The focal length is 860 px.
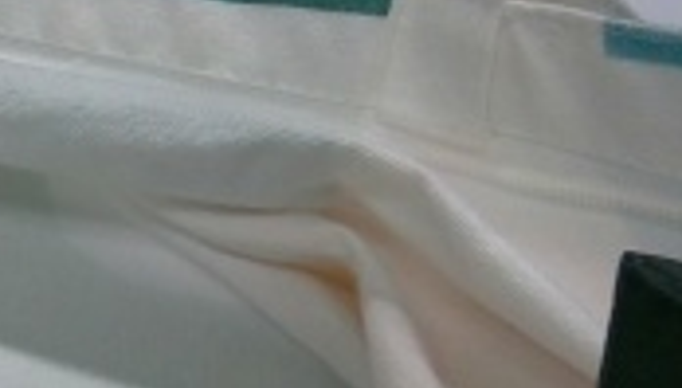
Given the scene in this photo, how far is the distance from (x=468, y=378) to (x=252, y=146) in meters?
0.059

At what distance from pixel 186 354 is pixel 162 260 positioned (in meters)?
0.030

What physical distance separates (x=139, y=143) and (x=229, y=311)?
0.053 meters

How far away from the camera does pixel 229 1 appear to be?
0.612ft

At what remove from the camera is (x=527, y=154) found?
170 mm

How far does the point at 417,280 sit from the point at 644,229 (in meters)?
0.040

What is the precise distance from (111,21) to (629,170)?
4.34 inches

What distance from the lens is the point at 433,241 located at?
164 millimetres

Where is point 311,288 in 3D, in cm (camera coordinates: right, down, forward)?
(-0.7, 2.1, 19.0)

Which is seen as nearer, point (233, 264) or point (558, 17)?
point (558, 17)

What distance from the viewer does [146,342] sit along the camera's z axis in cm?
19.2

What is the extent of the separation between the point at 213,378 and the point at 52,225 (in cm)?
6.2

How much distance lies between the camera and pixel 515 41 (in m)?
0.163

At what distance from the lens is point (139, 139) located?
6.66 inches

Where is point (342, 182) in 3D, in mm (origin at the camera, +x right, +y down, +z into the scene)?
(0, -2, 171)

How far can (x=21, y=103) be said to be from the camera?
0.552ft

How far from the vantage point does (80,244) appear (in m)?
0.210

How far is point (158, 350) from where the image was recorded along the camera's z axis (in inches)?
7.53

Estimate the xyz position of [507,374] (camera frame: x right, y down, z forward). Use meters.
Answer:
(0.029, 0.033, 0.163)
